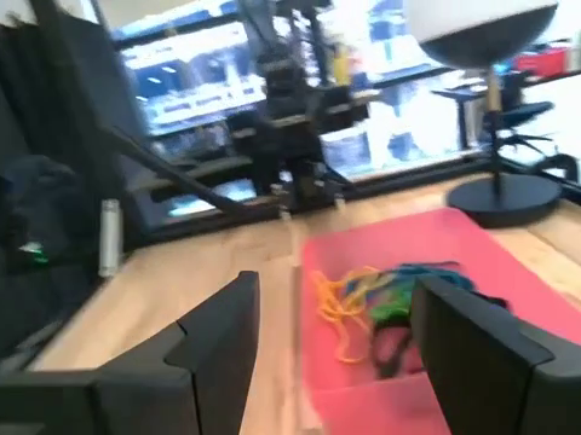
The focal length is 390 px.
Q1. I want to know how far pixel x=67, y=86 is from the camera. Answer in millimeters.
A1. 681 millimeters

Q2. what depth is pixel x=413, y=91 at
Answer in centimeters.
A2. 317.9 centimeters

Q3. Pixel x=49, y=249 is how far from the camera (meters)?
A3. 0.833 meters

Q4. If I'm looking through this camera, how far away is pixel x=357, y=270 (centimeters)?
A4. 47.2 centimeters

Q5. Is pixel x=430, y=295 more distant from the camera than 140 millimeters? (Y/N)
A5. N

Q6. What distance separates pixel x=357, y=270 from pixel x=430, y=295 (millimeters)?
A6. 388 millimeters

